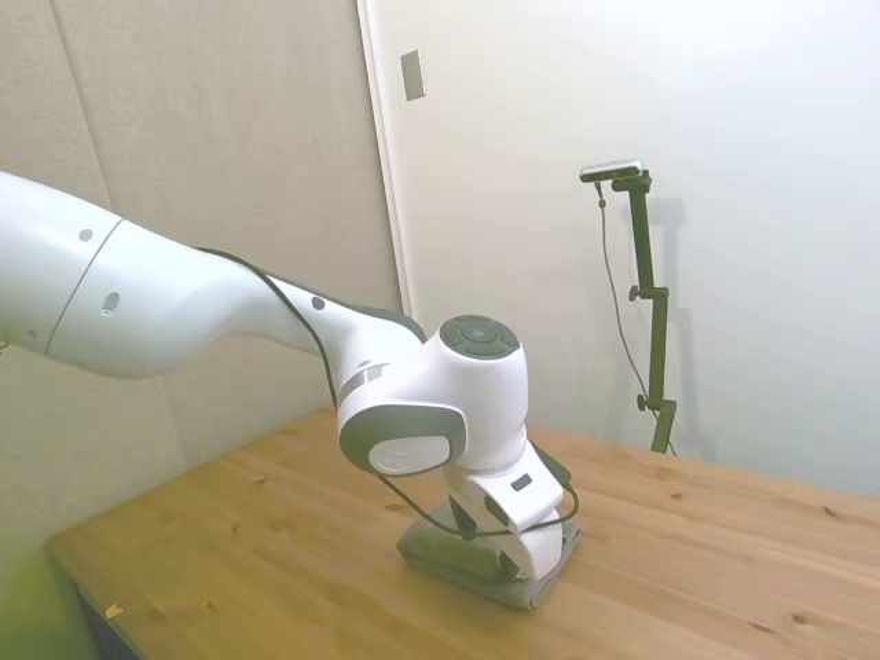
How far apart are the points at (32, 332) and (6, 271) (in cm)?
4.1
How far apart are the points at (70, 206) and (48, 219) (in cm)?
1.9
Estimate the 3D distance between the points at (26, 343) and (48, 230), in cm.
7.7
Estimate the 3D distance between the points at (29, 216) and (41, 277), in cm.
3.8
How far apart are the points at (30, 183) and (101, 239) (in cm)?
5.8
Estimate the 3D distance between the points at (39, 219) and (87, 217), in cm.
2.6
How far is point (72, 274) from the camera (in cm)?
33.6
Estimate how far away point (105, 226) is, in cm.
35.8
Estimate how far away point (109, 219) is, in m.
0.366
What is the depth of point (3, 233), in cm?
32.2
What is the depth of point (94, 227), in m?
0.352
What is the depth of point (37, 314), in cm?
33.5
